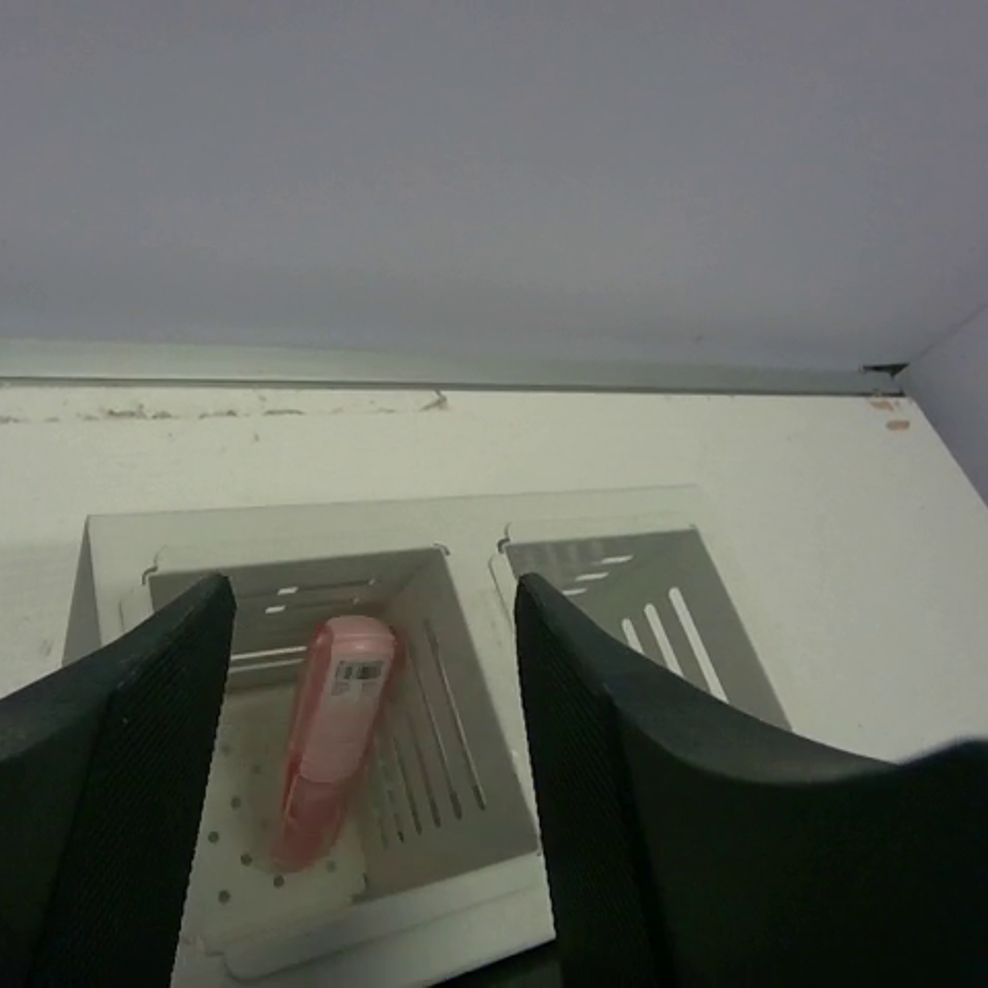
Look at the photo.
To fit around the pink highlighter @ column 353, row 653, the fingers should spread 2.2 centimetres.
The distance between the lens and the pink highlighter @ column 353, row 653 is 21.4 centimetres.
